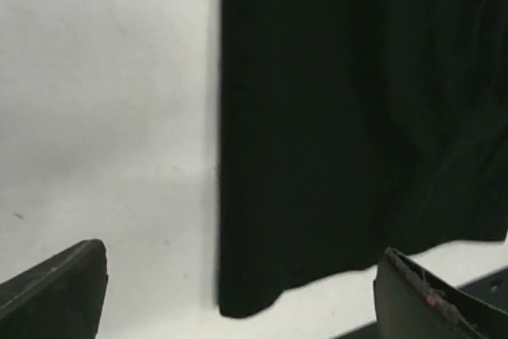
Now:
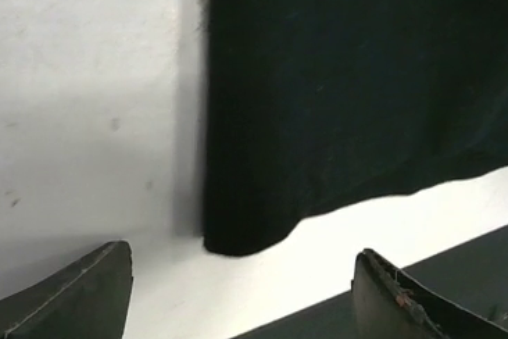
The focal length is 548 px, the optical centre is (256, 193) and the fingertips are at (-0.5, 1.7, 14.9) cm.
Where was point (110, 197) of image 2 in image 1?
[163, 284]
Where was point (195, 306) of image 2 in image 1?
out of view
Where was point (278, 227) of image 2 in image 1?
[268, 296]
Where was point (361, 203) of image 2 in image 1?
[327, 277]
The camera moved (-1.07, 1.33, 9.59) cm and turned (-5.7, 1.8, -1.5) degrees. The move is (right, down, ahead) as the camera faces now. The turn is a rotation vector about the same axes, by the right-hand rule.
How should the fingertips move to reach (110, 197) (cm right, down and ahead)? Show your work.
In image 1: (163, 284)
Lens distortion: small
With the camera's turn undone = (163, 284) rotated by (5.7, -1.8, 1.5) degrees = (145, 226)
Shift in x = 145 - 110 = 35 px
Pixels from centre = 145 - 256 = -111 px
Depth = (focal length × move right - pixels from centre × move ahead) / shift = (548 × (-1.07) - (-111) × 9.59) / 35 = (-586.36 - (-1064.49)) / 35 = 478.13 / 35 = 13.7 cm
Right of the camera = (x - centre x) × depth / focal length = (110 - 256) × 13.7 / 548 = -3.6 cm
Down from the camera = (y - centre y) × depth / focal length = (197 - 193) × 13.7 / 548 = 0.1 cm
Offset = (right, down, depth) - fingertips = (-3.6, 0.1, 13.7) - (-0.5, 1.7, 14.9) = (-3.1, -1.6, -1.2) cm
Would closing now pinch that exact spot? no
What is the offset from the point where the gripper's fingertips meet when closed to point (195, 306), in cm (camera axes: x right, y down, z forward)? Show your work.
In image 1: out of view, so can't triangulate
Depth by eye ≈ 17.8 cm
Right of the camera = (x - centre x) × depth / focal length = (195 - 256) × 17.8 / 548 = -2.0 cm
Down from the camera = (y - centre y) × depth / focal length = (306 - 193) × 17.8 / 548 = 3.7 cm
Offset = (right, down, depth) - fingertips = (-2.0, 3.7, 17.8) - (-0.5, 1.7, 14.9) = (-1.5, 2.0, 2.9) cm
Would closing now pinch that exact spot? no
